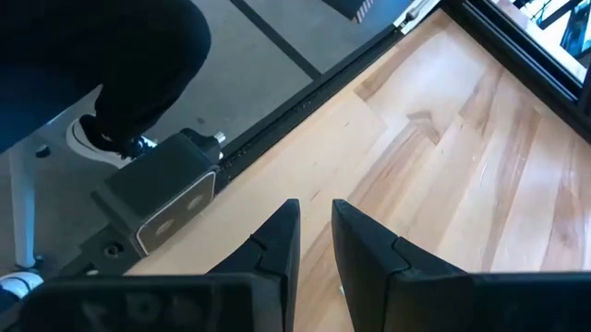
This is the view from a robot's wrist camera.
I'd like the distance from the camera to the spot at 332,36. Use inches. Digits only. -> 61.5
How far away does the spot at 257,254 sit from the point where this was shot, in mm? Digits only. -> 66
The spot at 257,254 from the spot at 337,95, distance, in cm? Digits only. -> 21.2
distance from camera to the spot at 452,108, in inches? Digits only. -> 12.2
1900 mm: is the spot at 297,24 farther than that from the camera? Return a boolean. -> false
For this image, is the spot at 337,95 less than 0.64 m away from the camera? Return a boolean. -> true
